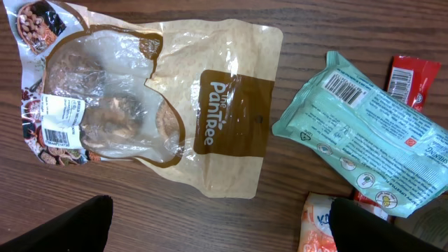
Q1. how far forward along the approach axis is the red wrapper at pixel [414, 71] relative to the finger tips
A rough figure will do. Reply in plain English.
A1. 109mm in the pointing direction.

Q2. Advance the TCP 100mm along its approach direction: would it remain short of the teal packet at pixel [376, 140]?
A2. No.

Q3. distance left right from fingers to the teal packet at pixel [376, 140]? A rough figure will do. Reply in plain English.
A3. 114mm to the right to line up with the teal packet at pixel [376, 140].

Q4. In order to align with the red wrapper at pixel [414, 71], should the arm translate left or right? Reply in plain English.
A4. Right.

